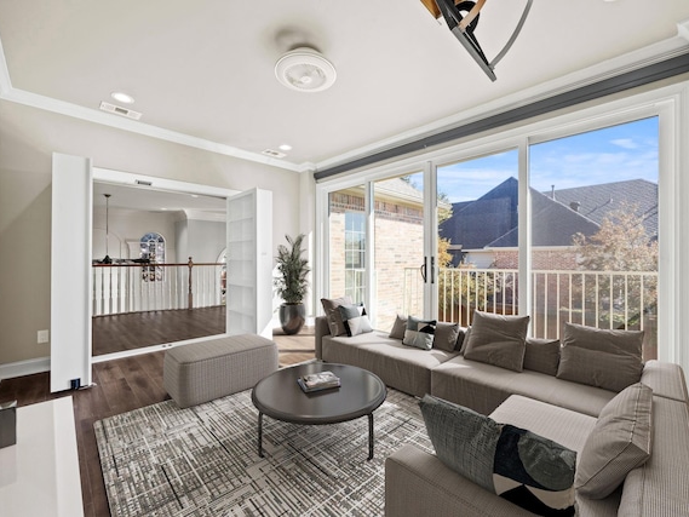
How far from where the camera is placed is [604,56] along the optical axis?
8.87ft

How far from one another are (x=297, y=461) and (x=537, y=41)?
3327 mm

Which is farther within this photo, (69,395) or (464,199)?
(464,199)

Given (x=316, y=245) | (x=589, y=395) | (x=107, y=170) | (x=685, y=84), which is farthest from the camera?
(x=316, y=245)

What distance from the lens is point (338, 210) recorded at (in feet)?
18.6

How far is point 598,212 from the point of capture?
305cm

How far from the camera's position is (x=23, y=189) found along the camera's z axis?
3.30 meters

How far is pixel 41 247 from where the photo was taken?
340 cm

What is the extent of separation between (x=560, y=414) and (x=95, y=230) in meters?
11.4

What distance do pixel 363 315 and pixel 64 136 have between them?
373cm

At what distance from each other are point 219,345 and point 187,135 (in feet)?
9.51

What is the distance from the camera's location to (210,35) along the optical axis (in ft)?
7.98

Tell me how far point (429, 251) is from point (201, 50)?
3.09 m

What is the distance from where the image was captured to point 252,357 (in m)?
2.98

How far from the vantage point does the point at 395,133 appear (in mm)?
4346

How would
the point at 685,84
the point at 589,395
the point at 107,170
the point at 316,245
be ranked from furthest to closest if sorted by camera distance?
the point at 316,245, the point at 107,170, the point at 685,84, the point at 589,395

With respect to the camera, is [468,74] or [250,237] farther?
[250,237]

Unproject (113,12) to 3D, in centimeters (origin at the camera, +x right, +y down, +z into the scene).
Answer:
(-152, -162, 220)

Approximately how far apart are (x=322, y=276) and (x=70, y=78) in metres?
3.93

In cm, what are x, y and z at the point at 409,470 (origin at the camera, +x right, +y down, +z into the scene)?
(22, 72, 115)

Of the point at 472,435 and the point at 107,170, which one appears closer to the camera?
the point at 472,435

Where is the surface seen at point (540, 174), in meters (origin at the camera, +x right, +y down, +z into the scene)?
(1.95, -0.83, 3.37)

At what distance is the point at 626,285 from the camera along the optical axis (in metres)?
2.98
